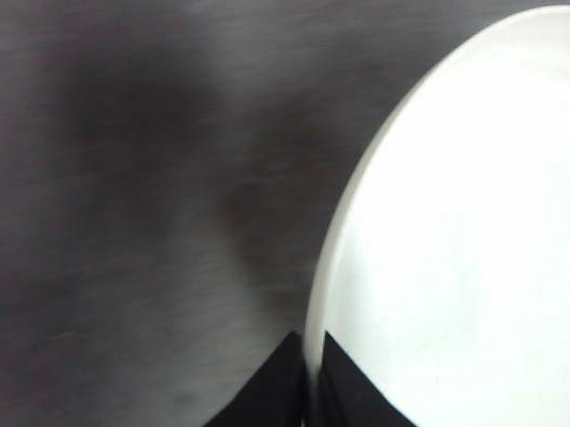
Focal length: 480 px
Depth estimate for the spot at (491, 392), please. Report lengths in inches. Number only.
5.9
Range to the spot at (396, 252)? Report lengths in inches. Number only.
4.8
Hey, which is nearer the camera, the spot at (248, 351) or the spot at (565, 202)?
spot at (565, 202)
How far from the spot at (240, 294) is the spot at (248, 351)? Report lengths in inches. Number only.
1.1
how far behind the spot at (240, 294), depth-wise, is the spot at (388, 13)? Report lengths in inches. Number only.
2.1
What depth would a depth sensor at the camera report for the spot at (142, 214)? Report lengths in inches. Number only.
9.2
